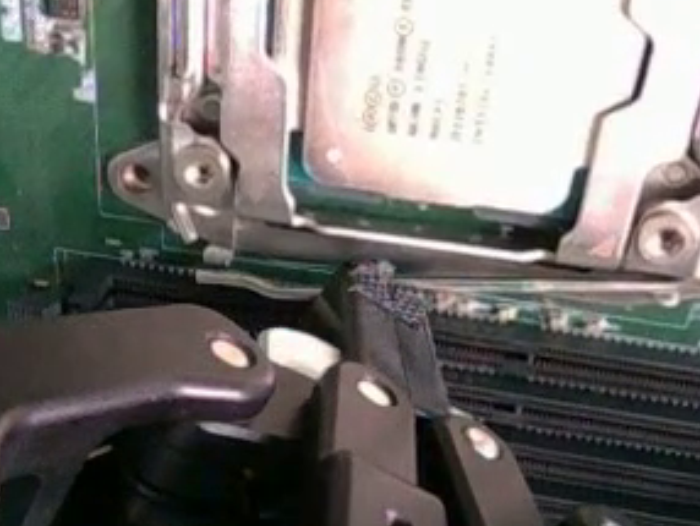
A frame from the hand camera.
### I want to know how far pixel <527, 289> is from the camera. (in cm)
15.4

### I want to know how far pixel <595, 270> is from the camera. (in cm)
15.1

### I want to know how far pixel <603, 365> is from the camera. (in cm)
15.8

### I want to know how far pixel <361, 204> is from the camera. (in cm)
15.0

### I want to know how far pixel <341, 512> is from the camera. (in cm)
8.9

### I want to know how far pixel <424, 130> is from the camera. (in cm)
13.9

